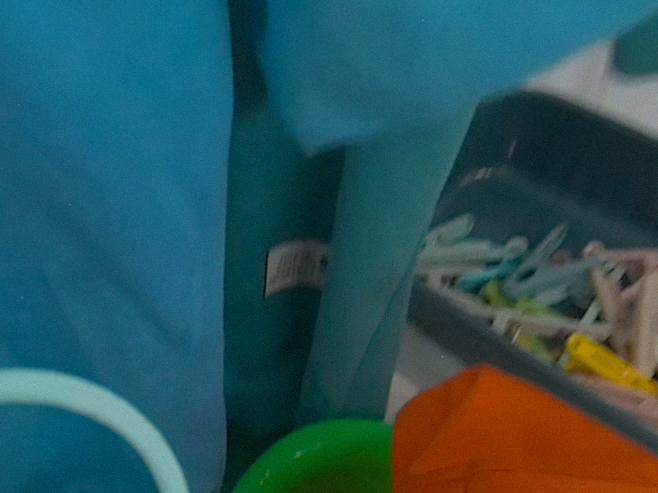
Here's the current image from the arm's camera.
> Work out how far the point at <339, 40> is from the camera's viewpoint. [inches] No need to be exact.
Around 5 in.
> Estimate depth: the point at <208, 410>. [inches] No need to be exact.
Around 9 in.
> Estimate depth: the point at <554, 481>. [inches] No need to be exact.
Around 9 in.
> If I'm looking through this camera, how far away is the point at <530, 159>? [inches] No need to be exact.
Around 20 in.
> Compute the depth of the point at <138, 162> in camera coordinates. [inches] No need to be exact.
Around 6 in.
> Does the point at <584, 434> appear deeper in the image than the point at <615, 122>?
No.
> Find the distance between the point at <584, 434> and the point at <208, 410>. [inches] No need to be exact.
Around 5 in.
